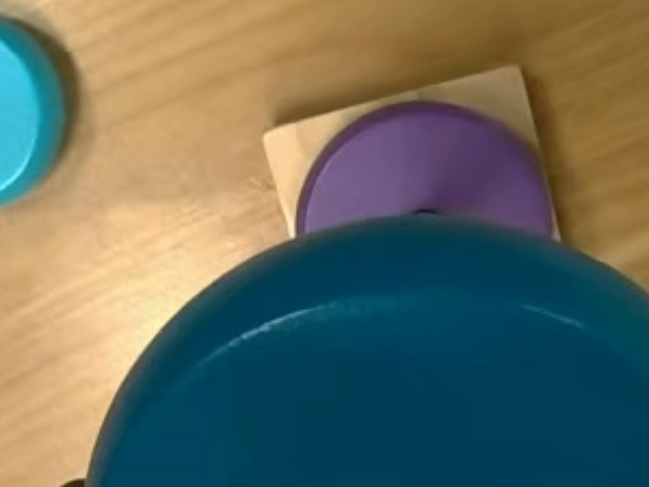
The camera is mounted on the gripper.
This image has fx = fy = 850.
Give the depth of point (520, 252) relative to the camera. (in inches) approximately 3 in
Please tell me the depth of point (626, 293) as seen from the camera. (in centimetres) approximately 8 cm
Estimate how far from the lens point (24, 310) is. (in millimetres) approximately 305 mm
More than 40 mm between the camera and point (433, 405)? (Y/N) Y
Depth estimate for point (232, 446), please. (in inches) approximately 3 in
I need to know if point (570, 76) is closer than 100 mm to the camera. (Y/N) N
